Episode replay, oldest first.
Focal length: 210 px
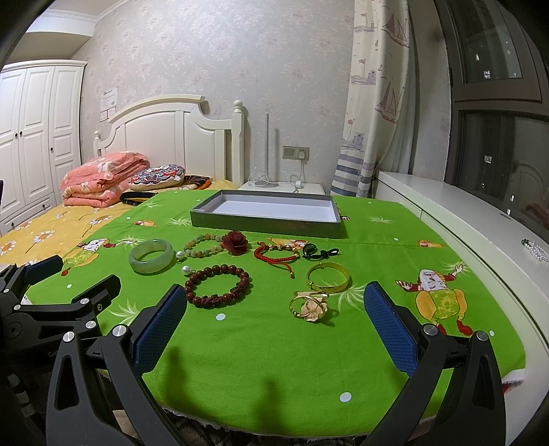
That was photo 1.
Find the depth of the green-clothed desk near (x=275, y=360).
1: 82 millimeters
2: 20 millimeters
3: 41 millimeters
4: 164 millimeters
4: 164 millimeters
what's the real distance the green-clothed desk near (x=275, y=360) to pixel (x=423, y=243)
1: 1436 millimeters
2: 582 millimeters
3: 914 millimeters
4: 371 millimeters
4: 371 millimeters
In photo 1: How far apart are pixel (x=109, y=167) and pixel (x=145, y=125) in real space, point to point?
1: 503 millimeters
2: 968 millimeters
1: 503 millimeters
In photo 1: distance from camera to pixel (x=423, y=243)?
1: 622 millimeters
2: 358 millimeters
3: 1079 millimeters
2: 358 millimeters
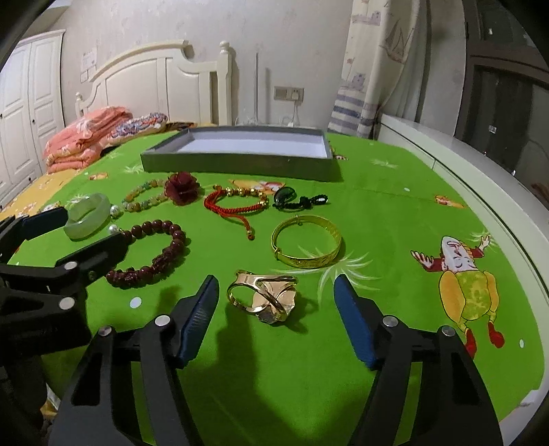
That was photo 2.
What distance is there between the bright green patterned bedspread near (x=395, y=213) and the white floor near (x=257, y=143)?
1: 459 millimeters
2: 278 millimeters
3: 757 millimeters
2: 278 millimeters
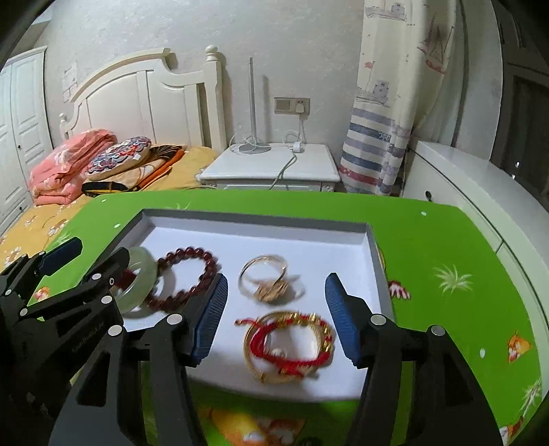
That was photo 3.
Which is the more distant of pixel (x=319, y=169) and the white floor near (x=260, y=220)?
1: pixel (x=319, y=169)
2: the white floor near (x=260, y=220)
1: pixel (x=319, y=169)
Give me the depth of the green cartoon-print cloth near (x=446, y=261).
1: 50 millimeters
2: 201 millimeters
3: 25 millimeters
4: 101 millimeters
2: 201 millimeters
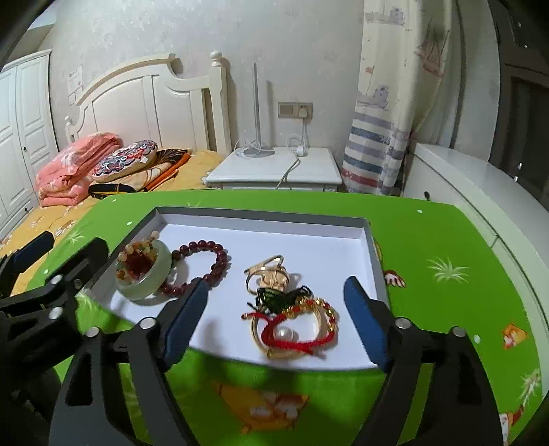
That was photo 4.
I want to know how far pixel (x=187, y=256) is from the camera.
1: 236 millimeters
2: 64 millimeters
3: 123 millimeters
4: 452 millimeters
1: 236 millimeters
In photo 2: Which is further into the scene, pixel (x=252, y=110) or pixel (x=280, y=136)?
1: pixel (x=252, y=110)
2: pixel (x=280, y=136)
1: pixel (x=252, y=110)
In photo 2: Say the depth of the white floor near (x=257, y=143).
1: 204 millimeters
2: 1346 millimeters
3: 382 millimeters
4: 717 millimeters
3: 382 millimeters
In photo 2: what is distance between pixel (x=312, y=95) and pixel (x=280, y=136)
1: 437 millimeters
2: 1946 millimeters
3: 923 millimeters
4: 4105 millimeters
3: 923 millimeters
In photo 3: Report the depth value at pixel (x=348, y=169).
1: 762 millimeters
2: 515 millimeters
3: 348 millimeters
1: 762 millimeters
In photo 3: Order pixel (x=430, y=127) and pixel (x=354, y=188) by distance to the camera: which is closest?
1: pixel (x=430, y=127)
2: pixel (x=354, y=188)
1: pixel (x=430, y=127)
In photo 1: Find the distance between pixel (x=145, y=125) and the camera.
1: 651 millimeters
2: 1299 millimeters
2: 1299 millimeters
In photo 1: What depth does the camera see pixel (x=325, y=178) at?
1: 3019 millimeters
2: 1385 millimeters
2: 1385 millimeters
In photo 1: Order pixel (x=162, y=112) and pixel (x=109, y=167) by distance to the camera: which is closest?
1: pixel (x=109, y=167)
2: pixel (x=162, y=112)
1: pixel (x=109, y=167)
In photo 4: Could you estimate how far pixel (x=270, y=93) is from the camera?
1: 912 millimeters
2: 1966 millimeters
1: 912 millimeters
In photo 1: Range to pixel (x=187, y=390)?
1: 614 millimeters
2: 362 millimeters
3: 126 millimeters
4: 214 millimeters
3: 126 millimeters
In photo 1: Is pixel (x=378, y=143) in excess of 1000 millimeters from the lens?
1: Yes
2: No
2: No
